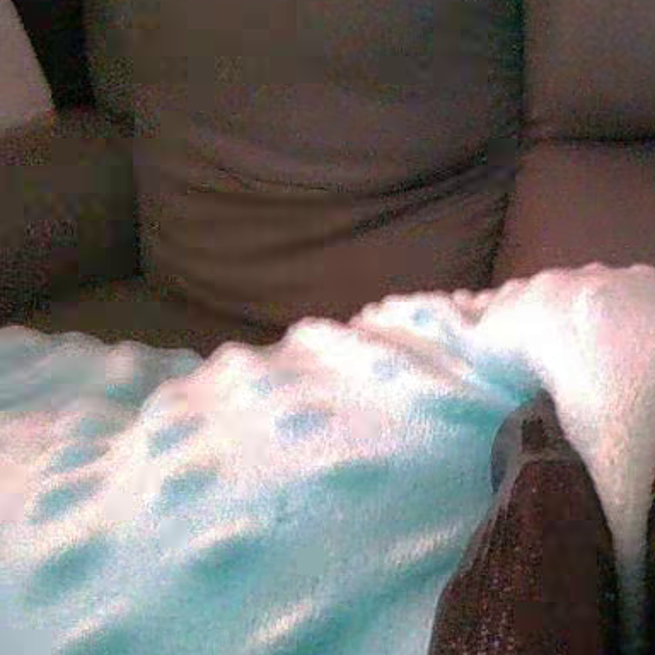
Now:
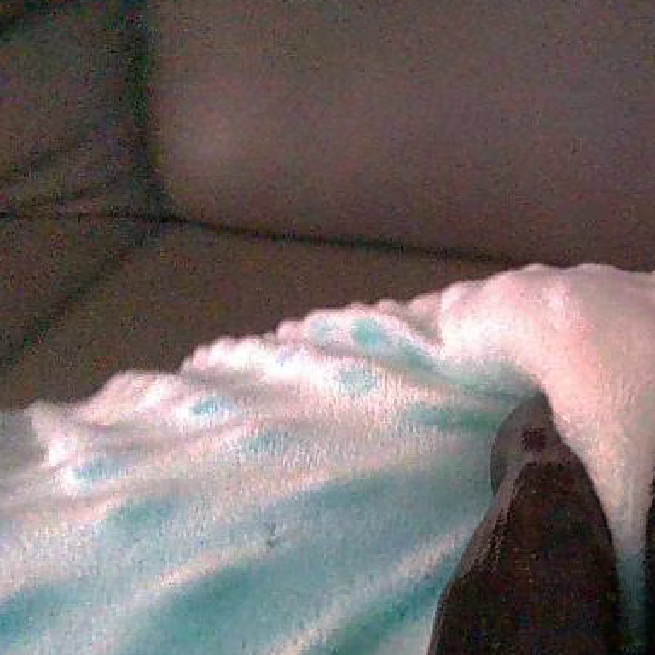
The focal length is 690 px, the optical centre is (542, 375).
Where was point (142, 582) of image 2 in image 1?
moved
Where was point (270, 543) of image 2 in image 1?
moved
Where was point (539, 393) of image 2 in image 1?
moved
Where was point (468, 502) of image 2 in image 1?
moved
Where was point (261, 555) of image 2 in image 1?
moved
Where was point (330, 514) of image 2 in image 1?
moved
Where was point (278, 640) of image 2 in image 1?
moved
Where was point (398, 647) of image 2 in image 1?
moved
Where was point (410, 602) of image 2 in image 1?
moved
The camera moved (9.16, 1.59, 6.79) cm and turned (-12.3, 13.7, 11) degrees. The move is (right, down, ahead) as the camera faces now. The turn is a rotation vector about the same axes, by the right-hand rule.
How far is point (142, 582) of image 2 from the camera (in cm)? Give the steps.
In image 1: it moved, so can't triangulate
Estimated depth ≈ 9.2 cm
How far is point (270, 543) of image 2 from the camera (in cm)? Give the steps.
In image 1: it moved, so can't triangulate
Estimated depth ≈ 9.5 cm
